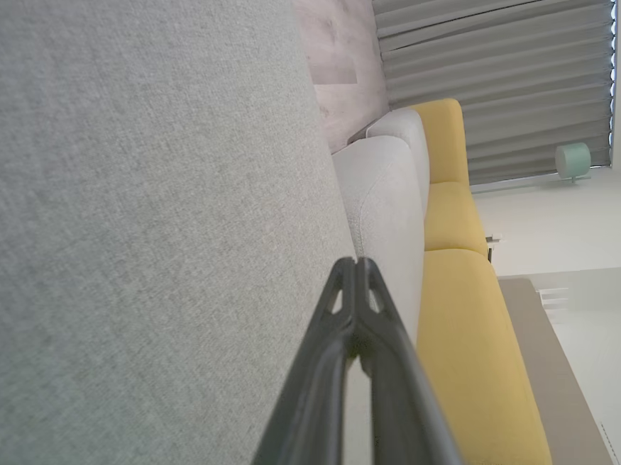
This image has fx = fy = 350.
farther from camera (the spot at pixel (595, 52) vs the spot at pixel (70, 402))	the spot at pixel (595, 52)
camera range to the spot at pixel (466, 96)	3.21 m
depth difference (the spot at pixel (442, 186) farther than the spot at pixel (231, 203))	2.38 m
